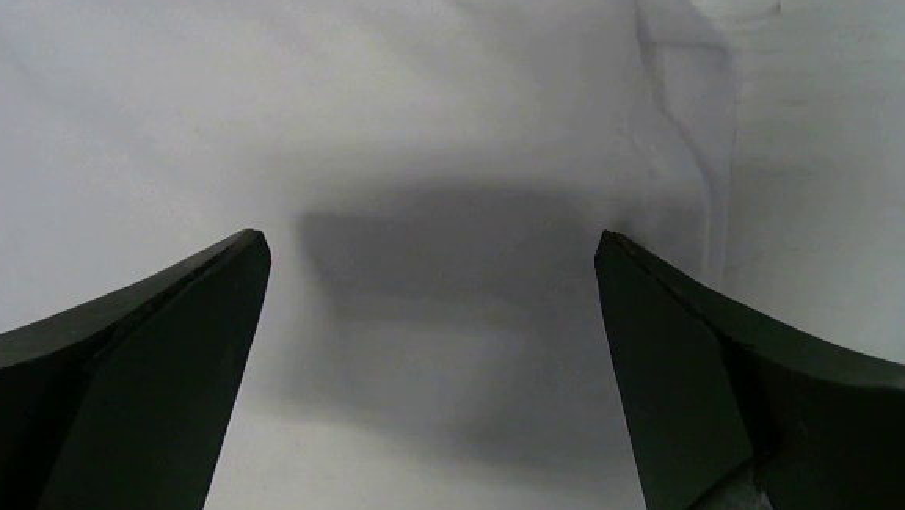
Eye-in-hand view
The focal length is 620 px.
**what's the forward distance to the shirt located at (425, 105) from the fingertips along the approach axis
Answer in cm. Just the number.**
3.0

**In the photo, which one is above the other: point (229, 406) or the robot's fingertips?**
the robot's fingertips

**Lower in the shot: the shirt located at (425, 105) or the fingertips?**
the fingertips

